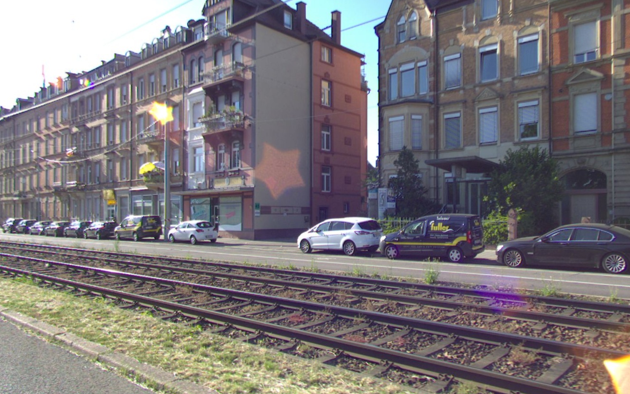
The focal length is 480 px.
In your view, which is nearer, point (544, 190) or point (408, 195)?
point (544, 190)

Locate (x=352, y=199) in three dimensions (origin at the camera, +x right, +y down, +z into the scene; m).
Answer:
(3.20, 0.17, 40.71)

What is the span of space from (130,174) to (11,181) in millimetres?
36386

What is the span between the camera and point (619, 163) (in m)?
23.2

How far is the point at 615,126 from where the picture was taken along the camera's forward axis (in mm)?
23397

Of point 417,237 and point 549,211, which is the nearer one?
point 417,237

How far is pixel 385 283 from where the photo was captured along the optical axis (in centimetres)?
1039

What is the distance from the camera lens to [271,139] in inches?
1361

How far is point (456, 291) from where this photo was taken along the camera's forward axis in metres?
9.20

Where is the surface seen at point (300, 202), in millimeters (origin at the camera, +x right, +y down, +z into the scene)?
(-1049, 471, 36633)

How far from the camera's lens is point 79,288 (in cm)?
1018

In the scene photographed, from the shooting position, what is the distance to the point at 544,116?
85.1 ft

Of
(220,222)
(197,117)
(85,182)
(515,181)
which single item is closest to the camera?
(515,181)

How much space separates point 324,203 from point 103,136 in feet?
85.7

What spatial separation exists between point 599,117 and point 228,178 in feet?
77.9

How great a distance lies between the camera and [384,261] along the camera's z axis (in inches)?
794

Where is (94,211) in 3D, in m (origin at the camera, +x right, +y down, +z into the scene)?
(-23.47, 1.49, 51.36)

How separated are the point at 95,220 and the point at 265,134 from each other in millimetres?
27043

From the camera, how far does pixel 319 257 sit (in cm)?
2217

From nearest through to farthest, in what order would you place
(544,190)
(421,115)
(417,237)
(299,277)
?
(299,277) → (417,237) → (544,190) → (421,115)

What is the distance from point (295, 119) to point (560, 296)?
2928 cm

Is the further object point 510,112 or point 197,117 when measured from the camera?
point 197,117

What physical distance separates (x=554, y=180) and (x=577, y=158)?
3.41m
